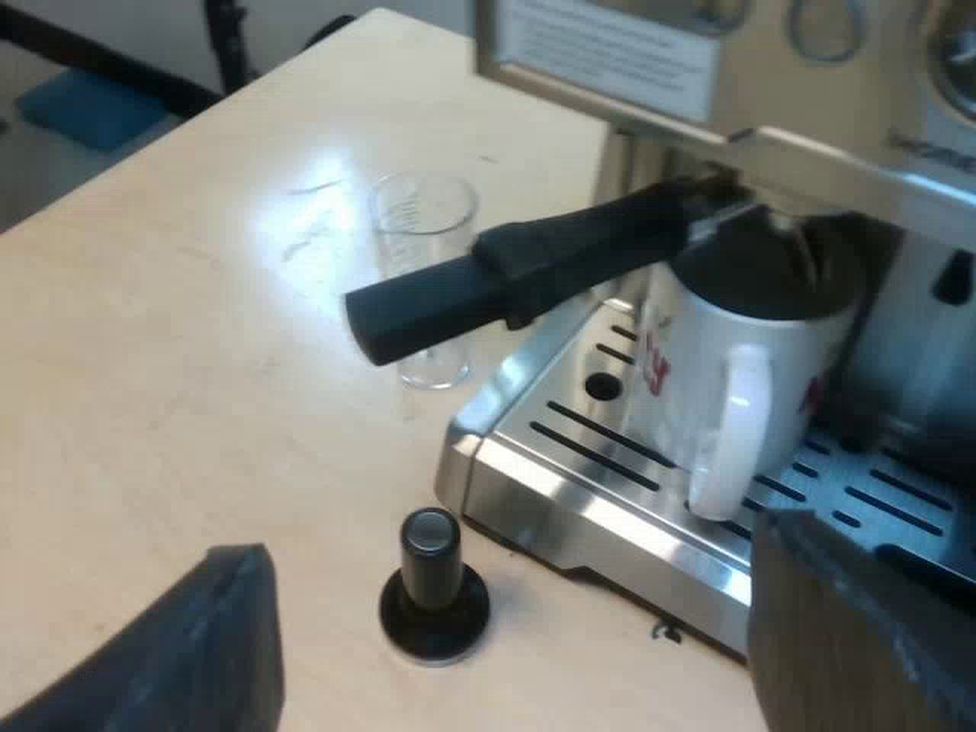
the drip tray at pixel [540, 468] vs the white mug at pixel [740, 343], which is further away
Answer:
drip tray
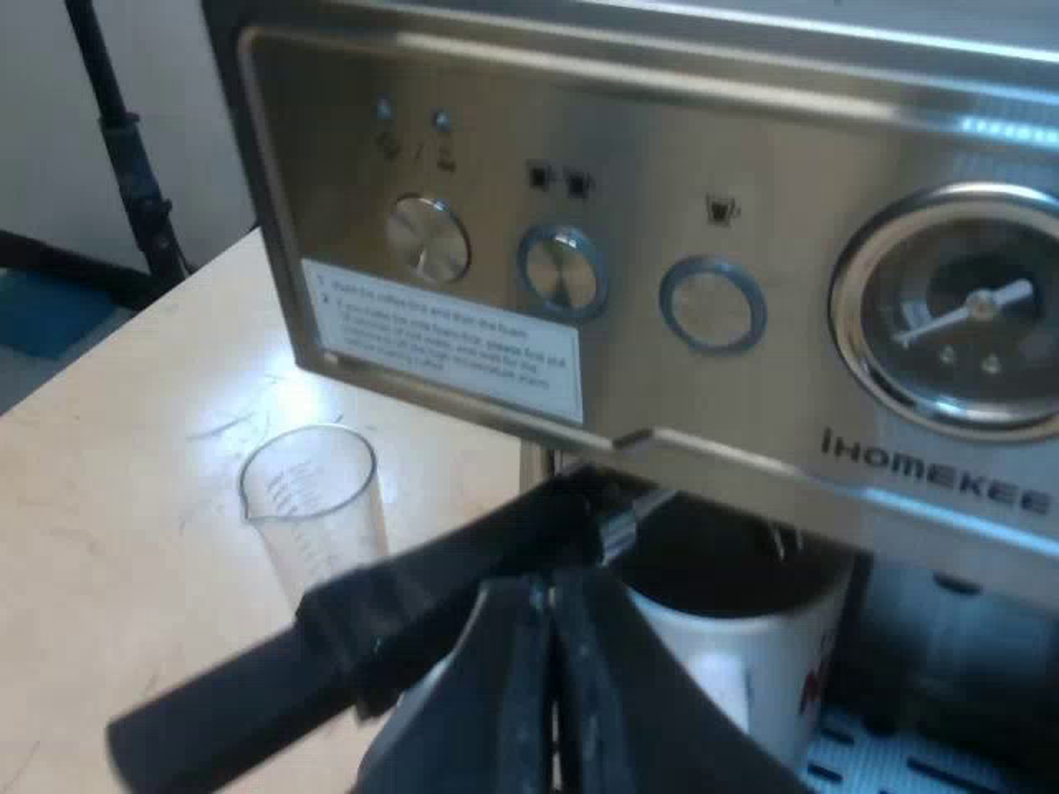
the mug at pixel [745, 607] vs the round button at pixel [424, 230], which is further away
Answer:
mug
